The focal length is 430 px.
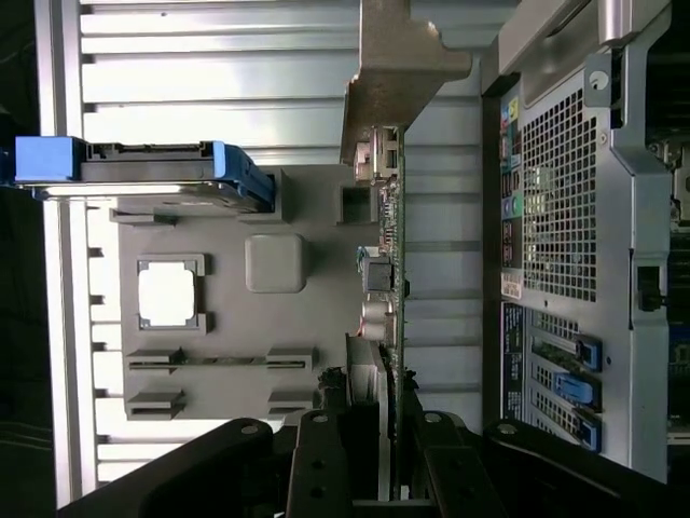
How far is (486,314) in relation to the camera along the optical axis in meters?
0.337

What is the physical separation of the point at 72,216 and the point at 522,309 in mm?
377

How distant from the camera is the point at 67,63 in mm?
348

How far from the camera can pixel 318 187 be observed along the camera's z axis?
0.343 metres

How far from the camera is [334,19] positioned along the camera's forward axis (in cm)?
34.3

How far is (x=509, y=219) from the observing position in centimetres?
31.9

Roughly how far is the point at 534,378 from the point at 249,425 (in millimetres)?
283

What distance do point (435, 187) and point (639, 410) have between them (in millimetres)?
214

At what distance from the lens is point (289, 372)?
34.7 cm

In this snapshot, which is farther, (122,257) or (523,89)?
(122,257)

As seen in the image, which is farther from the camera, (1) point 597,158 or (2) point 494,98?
(2) point 494,98

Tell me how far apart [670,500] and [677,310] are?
12.97 inches

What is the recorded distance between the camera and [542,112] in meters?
0.263

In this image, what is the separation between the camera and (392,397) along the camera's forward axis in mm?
123

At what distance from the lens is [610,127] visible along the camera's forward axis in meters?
0.196

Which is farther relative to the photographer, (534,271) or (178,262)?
(178,262)

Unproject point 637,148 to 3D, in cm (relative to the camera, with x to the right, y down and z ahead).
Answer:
(13.6, -5.4, 19.4)

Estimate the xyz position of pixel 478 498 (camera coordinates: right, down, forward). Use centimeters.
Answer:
(2.4, 4.1, 7.4)

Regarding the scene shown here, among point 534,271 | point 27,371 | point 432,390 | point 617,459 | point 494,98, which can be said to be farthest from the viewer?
point 27,371

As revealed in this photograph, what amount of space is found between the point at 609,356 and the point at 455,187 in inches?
7.32

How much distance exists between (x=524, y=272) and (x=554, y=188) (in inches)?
2.63

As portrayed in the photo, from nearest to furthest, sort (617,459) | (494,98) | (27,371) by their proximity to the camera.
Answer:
(617,459) < (494,98) < (27,371)

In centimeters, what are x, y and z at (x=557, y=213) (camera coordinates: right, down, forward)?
(12.7, -3.0, 24.9)
